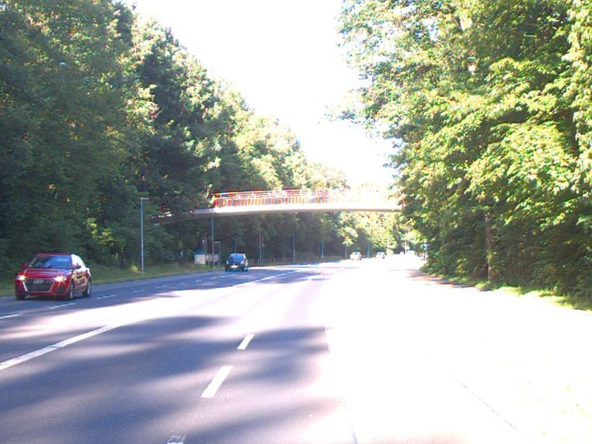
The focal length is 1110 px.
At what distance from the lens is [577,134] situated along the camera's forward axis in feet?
96.7

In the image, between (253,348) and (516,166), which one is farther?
(516,166)

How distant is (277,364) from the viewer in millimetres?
15591

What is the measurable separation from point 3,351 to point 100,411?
21.5ft

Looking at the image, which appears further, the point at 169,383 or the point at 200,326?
the point at 200,326

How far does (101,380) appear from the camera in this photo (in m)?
13.2

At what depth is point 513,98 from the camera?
1301 inches

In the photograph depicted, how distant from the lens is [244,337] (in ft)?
66.0

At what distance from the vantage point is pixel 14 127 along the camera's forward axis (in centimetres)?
4558

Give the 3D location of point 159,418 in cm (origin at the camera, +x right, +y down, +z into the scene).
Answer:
(-128, 175, 1036)

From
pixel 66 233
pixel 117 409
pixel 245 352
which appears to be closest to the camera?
pixel 117 409

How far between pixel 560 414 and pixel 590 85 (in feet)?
54.3

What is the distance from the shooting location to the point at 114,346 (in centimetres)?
1816

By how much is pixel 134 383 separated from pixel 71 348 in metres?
4.69

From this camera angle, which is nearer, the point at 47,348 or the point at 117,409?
the point at 117,409

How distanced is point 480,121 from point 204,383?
22254 millimetres

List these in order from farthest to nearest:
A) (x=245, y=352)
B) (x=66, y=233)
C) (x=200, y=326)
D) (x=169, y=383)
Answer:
(x=66, y=233)
(x=200, y=326)
(x=245, y=352)
(x=169, y=383)

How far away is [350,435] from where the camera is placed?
9348 millimetres

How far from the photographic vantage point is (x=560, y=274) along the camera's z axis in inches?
1567

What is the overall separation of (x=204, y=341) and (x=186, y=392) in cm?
696

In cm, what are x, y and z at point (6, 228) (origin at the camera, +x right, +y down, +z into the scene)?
(-1535, 33, 5925)

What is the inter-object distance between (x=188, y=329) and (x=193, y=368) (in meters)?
7.05

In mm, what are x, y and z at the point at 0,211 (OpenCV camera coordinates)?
(-15623, -495, 58982)
